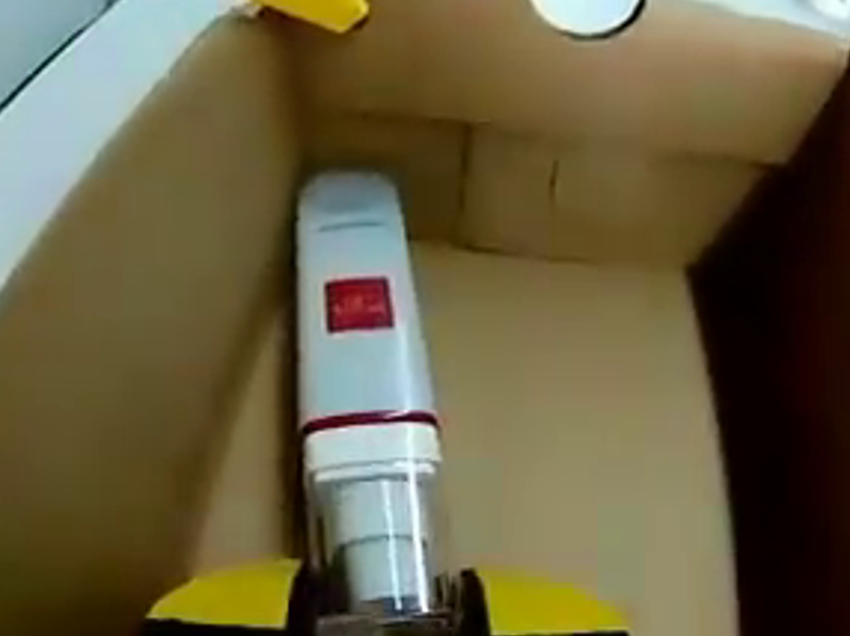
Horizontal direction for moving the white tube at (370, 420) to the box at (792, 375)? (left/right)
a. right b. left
a.
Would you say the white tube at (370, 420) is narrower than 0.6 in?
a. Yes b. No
b.
